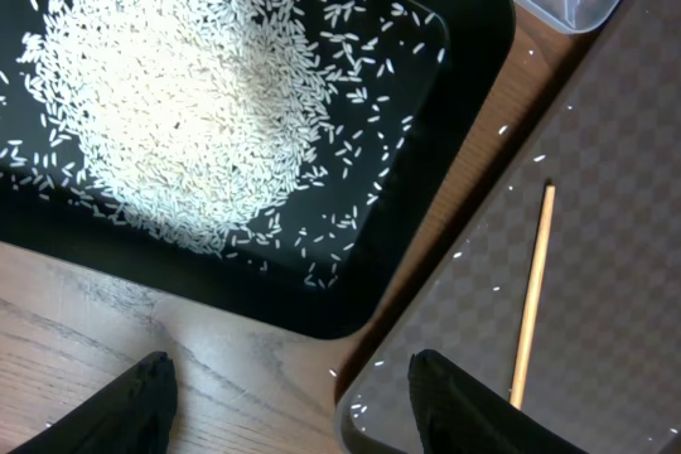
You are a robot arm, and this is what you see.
The lateral correction needed for the black tray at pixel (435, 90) is to the right.
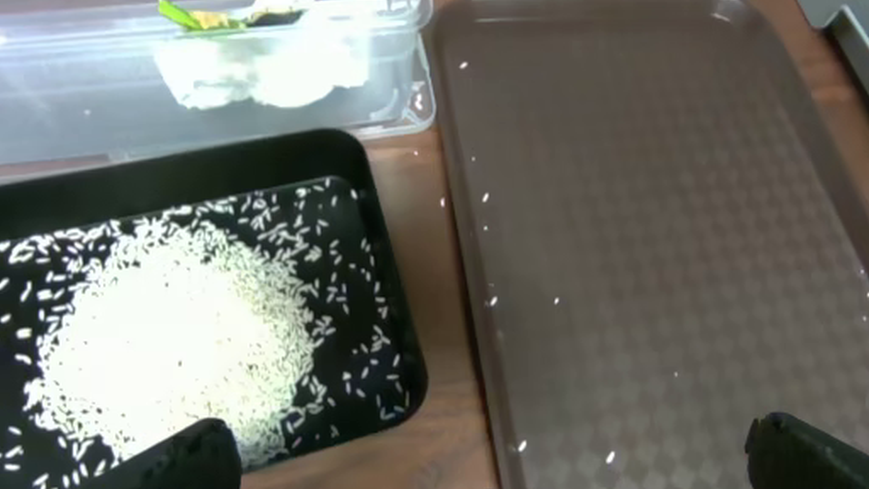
The lateral correction needed for the black tray at pixel (318, 158) is to the left.
